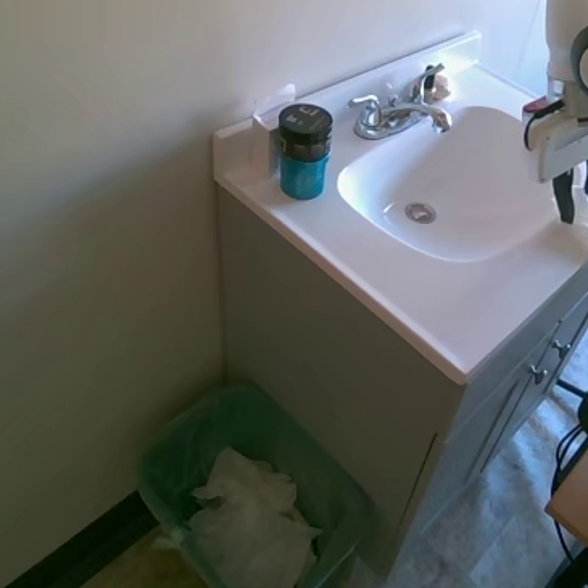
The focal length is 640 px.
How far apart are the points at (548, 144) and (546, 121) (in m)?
0.030
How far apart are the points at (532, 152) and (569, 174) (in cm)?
8.6
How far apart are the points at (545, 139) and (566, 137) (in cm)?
4.3
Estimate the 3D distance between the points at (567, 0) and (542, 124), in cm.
15.1
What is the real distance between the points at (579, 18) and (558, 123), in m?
0.130
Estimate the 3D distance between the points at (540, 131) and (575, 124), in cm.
5.7
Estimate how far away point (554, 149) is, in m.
0.829
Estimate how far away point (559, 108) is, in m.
0.821
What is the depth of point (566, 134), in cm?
82.8
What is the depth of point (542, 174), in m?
0.829
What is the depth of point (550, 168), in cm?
83.3
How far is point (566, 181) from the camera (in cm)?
87.3
